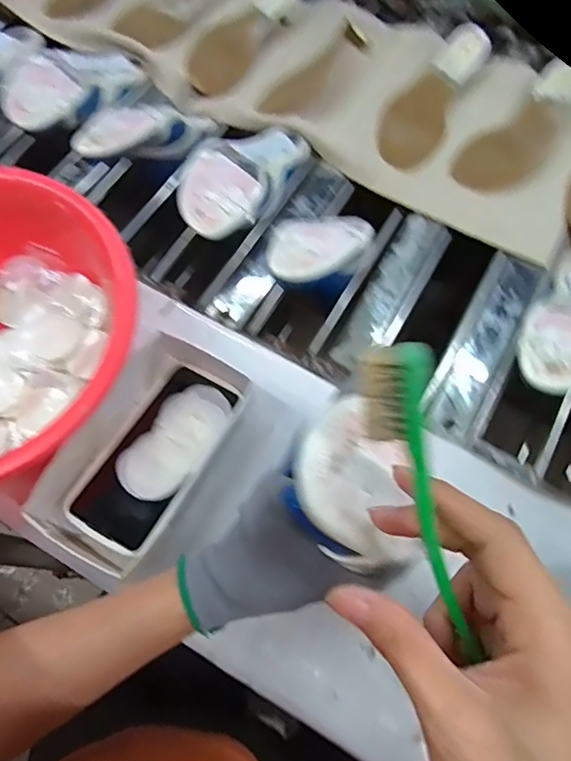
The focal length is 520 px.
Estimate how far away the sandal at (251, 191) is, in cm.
60.4
